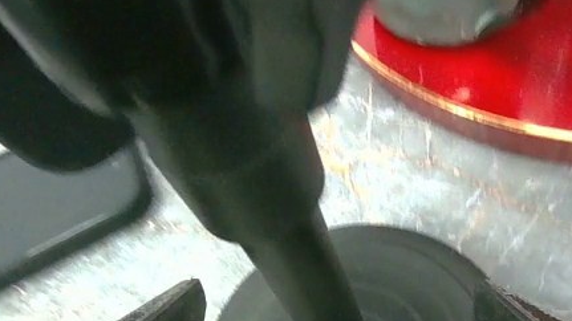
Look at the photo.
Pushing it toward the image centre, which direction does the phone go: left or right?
right

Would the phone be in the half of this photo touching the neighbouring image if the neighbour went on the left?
yes

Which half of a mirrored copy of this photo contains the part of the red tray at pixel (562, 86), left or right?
left

